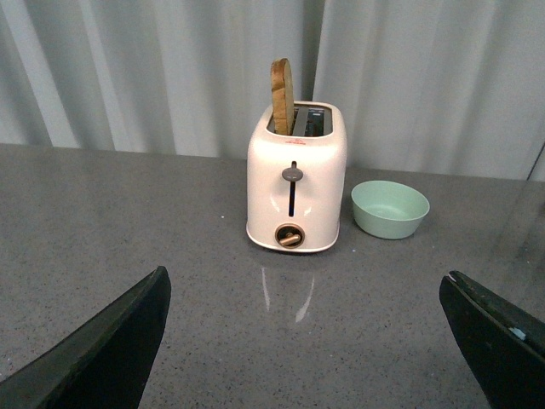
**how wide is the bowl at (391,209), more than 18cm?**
No

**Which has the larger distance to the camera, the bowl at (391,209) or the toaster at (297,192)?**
The bowl

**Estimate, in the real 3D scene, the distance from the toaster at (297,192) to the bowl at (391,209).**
About 9.7in

